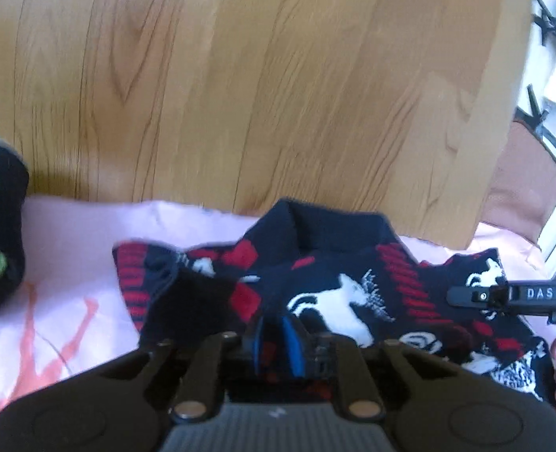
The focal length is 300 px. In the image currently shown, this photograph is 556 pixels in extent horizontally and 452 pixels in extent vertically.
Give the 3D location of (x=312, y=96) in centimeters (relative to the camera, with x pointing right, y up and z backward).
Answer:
(3.3, 12.6, -27.0)

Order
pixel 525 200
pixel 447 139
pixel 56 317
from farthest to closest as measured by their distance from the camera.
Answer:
pixel 525 200 > pixel 447 139 > pixel 56 317

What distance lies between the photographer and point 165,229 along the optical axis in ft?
0.816

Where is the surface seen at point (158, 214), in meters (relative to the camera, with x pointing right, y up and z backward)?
(-0.114, 0.012, -0.268)

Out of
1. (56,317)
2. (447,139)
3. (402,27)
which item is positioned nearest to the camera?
(56,317)

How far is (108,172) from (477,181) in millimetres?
463

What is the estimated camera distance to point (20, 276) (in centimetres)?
12.1

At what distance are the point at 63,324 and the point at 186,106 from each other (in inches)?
8.22

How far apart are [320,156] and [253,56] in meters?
0.124

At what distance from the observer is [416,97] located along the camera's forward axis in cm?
28.5

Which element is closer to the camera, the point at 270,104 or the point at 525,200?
the point at 270,104

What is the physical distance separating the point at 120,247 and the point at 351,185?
0.248m

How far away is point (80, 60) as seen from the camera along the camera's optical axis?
19.9 centimetres

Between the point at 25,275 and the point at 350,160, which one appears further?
the point at 350,160

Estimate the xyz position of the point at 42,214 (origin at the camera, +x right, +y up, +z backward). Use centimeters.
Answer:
(-22.0, 1.7, -21.6)

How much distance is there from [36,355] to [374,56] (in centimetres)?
35.9

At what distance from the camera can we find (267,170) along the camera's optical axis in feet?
0.994

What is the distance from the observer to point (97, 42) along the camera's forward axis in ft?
0.643

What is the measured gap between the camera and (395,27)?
23.8cm

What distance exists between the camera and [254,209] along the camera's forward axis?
31.8 centimetres

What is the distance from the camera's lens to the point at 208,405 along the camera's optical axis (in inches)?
2.24

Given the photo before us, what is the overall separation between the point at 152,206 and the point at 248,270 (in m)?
0.134
